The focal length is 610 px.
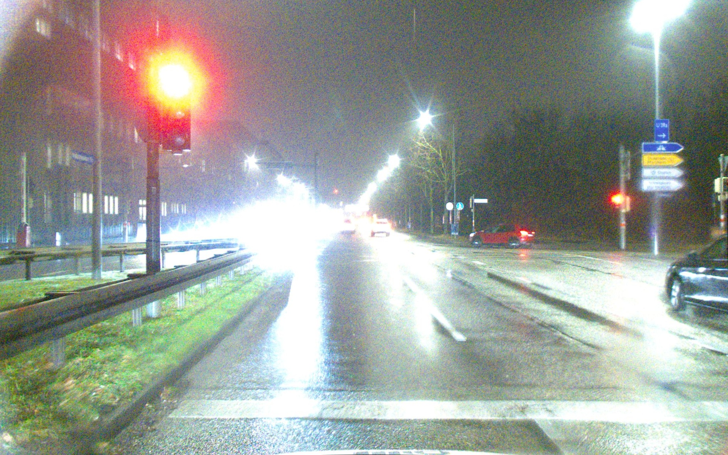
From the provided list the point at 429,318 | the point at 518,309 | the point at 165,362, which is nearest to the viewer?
the point at 165,362

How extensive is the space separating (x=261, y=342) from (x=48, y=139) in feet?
156

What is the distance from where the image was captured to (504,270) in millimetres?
19076

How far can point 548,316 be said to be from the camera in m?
10.4

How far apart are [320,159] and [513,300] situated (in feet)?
102

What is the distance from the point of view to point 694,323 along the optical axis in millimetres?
9620

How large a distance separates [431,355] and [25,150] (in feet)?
121

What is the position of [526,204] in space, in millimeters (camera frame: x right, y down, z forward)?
(15954, -1874, 62459)

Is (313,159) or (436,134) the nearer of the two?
(313,159)

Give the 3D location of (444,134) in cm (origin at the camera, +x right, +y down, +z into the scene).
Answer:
(683, -786, 5621)

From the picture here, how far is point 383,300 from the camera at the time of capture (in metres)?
12.3

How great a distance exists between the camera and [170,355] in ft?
20.1

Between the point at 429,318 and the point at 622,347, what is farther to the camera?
the point at 429,318

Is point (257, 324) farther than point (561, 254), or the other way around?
point (561, 254)

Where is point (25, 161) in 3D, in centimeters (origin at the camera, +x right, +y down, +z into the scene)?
(-2079, -357, 3694)

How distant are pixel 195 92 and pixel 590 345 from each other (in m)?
6.33

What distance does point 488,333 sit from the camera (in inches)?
345

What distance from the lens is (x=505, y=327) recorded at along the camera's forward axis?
9.39 metres

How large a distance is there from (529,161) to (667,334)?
208 feet

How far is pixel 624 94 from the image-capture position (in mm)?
26157

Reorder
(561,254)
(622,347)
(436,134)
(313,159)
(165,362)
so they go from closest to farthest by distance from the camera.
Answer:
(165,362) < (622,347) < (561,254) < (313,159) < (436,134)

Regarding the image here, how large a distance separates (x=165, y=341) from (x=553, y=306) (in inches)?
293

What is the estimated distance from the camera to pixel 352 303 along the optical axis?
11667 millimetres
